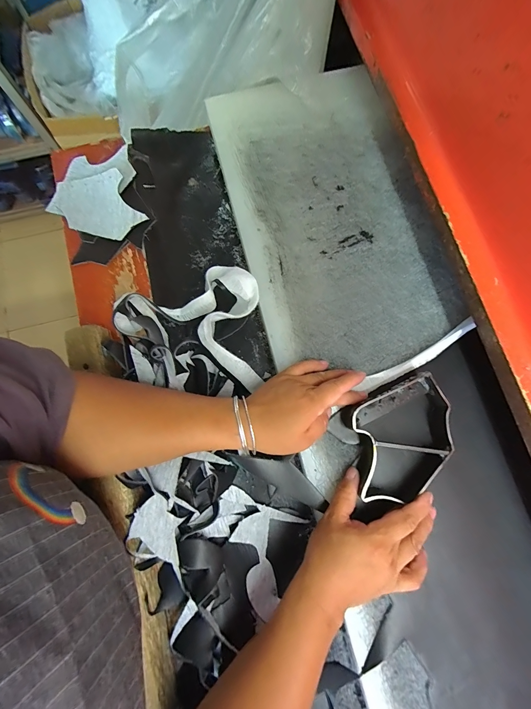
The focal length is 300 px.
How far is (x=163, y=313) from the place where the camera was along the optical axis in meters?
0.40

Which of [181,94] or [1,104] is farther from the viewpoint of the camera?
[1,104]

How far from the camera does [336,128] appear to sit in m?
0.44

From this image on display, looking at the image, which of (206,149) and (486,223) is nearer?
(486,223)

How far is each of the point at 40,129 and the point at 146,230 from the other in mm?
1031

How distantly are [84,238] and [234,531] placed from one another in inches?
16.90

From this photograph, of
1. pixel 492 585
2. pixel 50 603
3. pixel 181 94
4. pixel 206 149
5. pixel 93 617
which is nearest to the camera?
pixel 50 603

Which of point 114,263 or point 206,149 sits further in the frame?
point 206,149

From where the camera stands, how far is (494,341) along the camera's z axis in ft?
1.03

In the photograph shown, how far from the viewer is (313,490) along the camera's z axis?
34.4 cm

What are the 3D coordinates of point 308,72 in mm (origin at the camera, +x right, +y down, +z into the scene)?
(59, -384, 403)

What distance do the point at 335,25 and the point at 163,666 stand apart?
0.87 meters

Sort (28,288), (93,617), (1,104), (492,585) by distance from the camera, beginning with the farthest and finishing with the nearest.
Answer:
(28,288) > (1,104) > (492,585) > (93,617)

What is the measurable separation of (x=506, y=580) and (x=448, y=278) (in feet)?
1.15

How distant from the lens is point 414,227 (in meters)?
0.41

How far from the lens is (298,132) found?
42.9 cm

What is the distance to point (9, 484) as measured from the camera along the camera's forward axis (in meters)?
0.18

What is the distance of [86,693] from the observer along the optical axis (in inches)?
6.13

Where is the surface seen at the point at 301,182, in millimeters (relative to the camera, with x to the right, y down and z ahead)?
(50, -243, 419)

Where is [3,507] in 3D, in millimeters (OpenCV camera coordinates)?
(-149, 87, 168)

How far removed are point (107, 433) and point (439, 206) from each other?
1.410 feet

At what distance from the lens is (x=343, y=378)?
328 millimetres

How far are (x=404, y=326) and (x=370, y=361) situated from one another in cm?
6.6
